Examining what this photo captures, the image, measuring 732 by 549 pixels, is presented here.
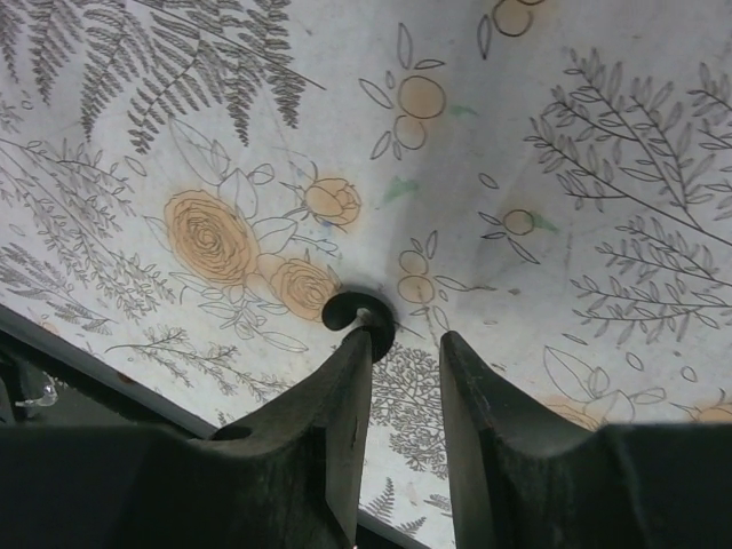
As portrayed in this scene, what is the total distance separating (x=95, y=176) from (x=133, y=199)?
0.055ft

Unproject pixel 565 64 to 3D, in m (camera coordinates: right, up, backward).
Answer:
(0.047, 0.049, -0.112)

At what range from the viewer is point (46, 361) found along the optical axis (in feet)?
0.97

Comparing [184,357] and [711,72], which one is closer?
[711,72]

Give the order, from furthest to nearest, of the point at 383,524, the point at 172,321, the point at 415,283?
the point at 383,524 → the point at 172,321 → the point at 415,283

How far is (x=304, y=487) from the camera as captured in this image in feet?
0.19

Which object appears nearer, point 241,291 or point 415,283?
point 415,283

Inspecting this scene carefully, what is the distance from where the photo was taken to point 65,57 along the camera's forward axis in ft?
0.56

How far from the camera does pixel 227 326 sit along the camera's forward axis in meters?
0.21

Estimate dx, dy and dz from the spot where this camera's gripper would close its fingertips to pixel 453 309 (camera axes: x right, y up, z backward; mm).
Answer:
(17, 9, -12)

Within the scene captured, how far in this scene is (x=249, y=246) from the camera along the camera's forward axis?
0.18 m

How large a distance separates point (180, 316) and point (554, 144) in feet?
0.55

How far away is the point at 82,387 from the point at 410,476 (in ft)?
0.64

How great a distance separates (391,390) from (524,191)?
97mm

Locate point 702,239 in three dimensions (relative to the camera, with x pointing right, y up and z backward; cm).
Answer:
(8.6, 0.9, -11.9)

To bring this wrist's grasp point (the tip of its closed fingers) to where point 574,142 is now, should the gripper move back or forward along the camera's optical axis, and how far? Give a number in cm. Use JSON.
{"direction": "back", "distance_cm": 2.9}

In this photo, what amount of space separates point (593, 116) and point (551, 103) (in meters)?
0.01

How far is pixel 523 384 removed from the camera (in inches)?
6.51

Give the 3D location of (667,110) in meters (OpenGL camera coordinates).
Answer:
(0.069, 0.038, -0.108)

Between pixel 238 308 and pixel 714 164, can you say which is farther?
pixel 238 308

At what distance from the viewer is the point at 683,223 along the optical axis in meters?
0.12

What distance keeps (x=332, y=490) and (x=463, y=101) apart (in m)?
0.10

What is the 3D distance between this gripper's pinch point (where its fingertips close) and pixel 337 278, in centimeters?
3.7

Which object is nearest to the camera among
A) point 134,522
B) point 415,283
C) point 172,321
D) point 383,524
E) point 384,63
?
point 134,522

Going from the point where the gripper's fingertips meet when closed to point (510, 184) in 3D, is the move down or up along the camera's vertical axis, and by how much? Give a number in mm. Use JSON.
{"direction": "up", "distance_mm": 44}

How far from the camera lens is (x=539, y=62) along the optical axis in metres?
0.11

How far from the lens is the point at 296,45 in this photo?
136 millimetres
